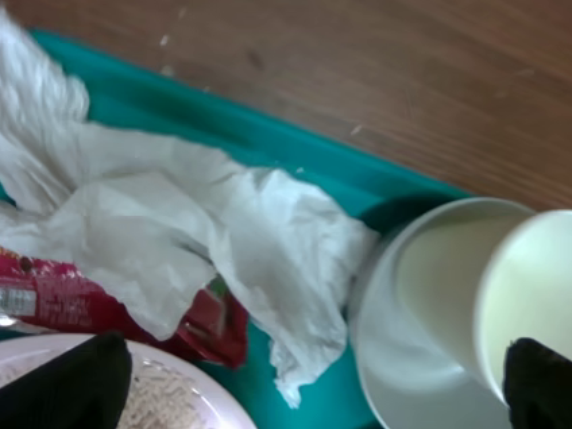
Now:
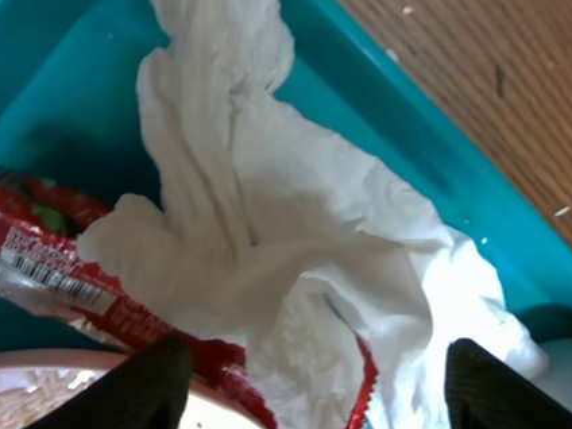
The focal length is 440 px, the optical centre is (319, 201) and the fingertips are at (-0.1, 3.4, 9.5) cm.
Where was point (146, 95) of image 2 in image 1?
out of view
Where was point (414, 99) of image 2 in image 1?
[193, 95]
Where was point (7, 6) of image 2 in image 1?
out of view
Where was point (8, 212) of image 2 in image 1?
out of view
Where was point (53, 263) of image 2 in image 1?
out of view
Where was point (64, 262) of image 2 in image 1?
out of view
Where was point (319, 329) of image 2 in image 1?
[143, 242]
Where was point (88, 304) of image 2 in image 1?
[19, 309]
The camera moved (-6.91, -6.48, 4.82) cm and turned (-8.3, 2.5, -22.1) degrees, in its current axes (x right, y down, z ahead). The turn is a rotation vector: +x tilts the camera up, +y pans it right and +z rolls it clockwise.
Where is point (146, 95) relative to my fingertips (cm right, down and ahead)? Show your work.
Same point in image 1: out of view, so can't triangulate
Depth ≈ 9.8 cm
Right of the camera = (x - centre x) * depth / focal length = (146 - 319) * 9.8 / 440 = -3.9 cm
Down from the camera = (y - centre y) * depth / focal length = (95 - 201) * 9.8 / 440 = -2.4 cm
From the fingertips = (right, down, depth) - fingertips = (-3.9, -2.4, 9.8) - (-0.1, 3.4, 9.5) = (-3.8, -5.8, 0.3) cm
Between the fingers? no
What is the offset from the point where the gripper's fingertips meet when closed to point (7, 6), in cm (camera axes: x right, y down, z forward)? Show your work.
Same point in image 1: out of view, so can't triangulate
Depth ≈ 9.9 cm
Right of the camera = (x - centre x) * depth / focal length = (7 - 319) * 9.9 / 440 = -7.0 cm
Down from the camera = (y - centre y) * depth / focal length = (6 - 201) * 9.9 / 440 = -4.4 cm
From the fingertips = (right, down, depth) - fingertips = (-7.0, -4.4, 9.9) - (-0.1, 3.4, 9.5) = (-6.9, -7.8, 0.4) cm
Between the fingers? no
